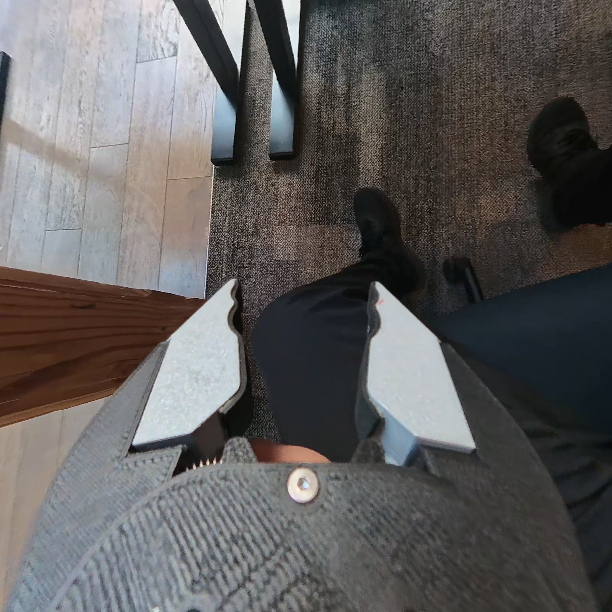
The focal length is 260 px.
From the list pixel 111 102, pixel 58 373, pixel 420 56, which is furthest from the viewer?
pixel 111 102

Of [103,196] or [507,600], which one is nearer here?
[507,600]

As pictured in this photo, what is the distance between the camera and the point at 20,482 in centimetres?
87.6

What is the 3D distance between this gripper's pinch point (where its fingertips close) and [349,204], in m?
0.671

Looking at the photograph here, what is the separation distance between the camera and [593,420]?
6.93 inches

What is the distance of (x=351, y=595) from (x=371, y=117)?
3.127 feet

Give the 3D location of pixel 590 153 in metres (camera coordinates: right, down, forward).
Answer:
(0.616, -0.330, 0.556)

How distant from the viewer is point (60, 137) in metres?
0.963

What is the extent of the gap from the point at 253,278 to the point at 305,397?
0.609 m

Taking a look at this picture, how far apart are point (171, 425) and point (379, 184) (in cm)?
81.0

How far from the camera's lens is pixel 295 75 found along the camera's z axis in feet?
2.560

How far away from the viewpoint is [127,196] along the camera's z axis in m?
0.883

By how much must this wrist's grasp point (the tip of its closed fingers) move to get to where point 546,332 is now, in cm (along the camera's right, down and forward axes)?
(18.0, 3.5, 4.0)

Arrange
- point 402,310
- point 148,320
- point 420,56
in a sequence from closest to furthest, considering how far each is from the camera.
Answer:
1. point 402,310
2. point 148,320
3. point 420,56

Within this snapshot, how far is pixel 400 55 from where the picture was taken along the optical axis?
2.479 ft

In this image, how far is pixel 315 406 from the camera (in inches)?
8.19

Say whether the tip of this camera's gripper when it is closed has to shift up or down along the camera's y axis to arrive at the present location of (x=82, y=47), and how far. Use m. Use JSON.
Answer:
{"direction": "up", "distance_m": 0.970}

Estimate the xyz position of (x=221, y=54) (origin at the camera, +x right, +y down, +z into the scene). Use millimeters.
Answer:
(-240, -712, 726)

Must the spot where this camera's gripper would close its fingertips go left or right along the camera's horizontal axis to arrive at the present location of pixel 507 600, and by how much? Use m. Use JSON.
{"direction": "right", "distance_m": 0.030}

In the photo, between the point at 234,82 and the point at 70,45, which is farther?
the point at 70,45

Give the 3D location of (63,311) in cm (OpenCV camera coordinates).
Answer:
(-32.1, 0.7, 34.1)

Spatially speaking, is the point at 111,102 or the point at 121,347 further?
the point at 111,102

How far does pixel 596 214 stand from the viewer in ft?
1.805

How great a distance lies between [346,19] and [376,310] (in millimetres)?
1128

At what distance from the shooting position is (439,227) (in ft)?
2.299

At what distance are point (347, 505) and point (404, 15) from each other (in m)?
1.186

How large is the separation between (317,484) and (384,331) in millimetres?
57
